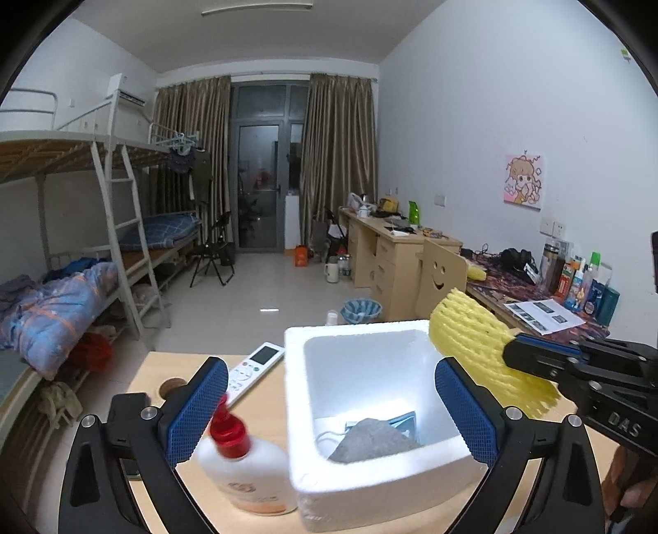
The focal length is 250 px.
[request] At what distance from the camera does the blue packet located at 405,421 appear? I need it in meters.
[reply] about 0.258 m
[request] I'm trying to tell which is farther from the camera, the spot at pixel 252,181 or the white foam box located at 372,491.
[reply] the spot at pixel 252,181
[request] depth of the white remote control located at 255,370
I need it in meters.
[reply] about 0.396 m
[request] What's the depth to the red pump located at 230,437? I need it in meters.
[reply] about 0.131 m
[request] Measure how far the spot at pixel 474,271 and the grey face mask located at 372,440 are from each other. I need it in meters.
[reply] about 0.890 m
[request] Need depth of the grey face mask located at 372,440 from the camera. I need it in meters.
[reply] about 0.230 m
[request] Looking at this photo, what's the depth of the sleeve located at 465,341? I need it in meters.
[reply] about 0.143 m
